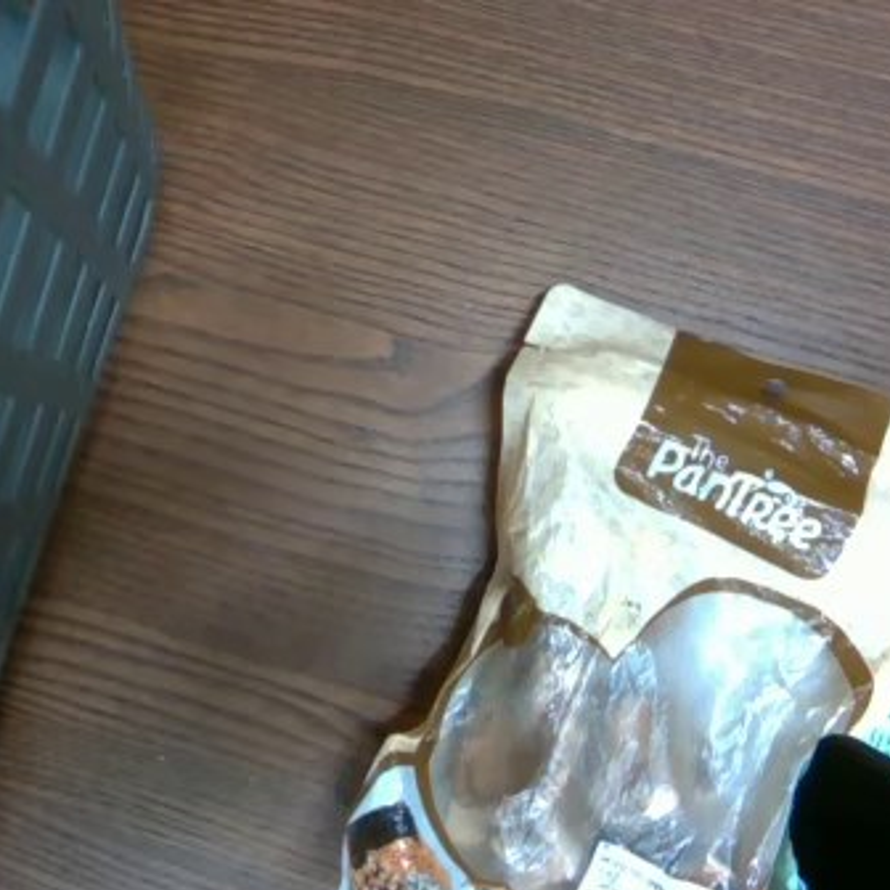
(1) Exceeds 6in in width: the label seen at (753,446)?
Solution: no
